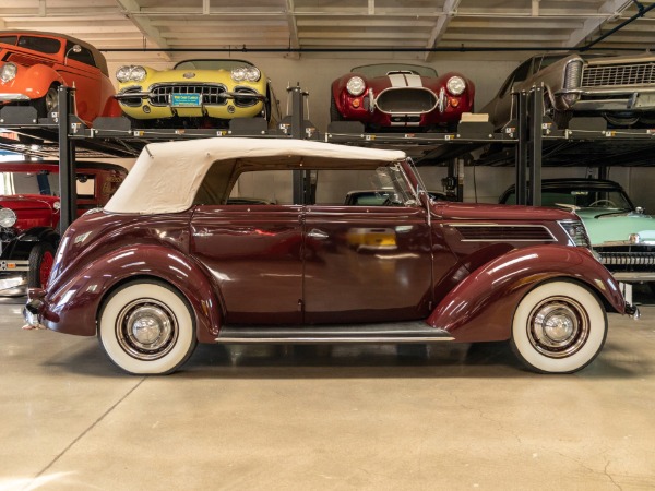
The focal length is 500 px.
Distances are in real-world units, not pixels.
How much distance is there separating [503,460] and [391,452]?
0.48 metres

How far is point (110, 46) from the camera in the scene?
9.57 metres

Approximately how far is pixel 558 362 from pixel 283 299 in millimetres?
1834

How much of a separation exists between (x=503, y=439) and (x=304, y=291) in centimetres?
151

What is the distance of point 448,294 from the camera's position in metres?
3.34

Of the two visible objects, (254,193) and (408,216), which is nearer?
(408,216)

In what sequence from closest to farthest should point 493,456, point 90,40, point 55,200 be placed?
1. point 493,456
2. point 55,200
3. point 90,40

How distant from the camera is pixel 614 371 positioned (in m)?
3.38

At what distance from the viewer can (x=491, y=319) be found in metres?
3.15

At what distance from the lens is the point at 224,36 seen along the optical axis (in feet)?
30.0

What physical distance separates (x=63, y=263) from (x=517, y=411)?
2.96 m

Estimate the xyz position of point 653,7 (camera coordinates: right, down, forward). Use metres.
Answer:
(4.79, -3.51, 7.38)

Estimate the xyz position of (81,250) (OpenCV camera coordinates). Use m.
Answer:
(-1.64, 0.03, 3.35)

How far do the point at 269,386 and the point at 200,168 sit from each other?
153cm

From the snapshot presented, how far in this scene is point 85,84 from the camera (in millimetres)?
6391

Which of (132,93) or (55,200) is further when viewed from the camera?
(55,200)

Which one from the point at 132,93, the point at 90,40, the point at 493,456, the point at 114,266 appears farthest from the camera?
the point at 90,40

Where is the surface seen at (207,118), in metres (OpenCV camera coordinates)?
(-1.34, -1.42, 5.60)

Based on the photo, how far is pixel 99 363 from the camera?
3.61m

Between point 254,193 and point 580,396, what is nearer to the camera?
point 580,396

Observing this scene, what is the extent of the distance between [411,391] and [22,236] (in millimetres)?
4956

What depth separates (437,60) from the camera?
32.0ft

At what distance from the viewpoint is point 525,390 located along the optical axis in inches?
118
